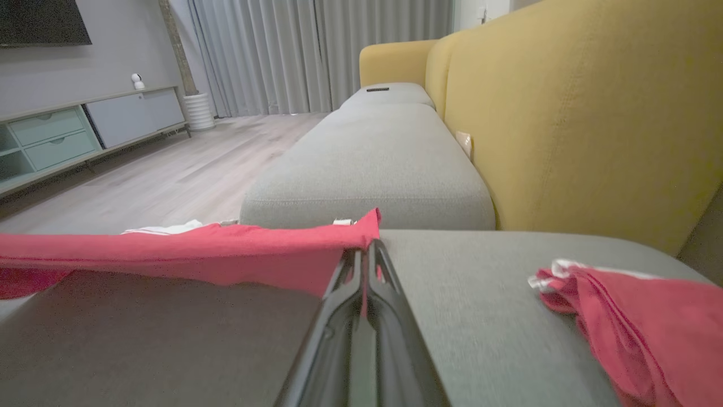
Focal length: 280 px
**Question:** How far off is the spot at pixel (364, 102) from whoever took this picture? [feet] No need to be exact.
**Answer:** Around 5 feet.

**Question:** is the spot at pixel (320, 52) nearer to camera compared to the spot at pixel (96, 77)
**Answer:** No.

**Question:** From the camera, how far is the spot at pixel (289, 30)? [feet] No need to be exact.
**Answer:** Around 11 feet.

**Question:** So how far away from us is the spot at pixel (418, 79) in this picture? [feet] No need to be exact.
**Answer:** Around 8 feet.

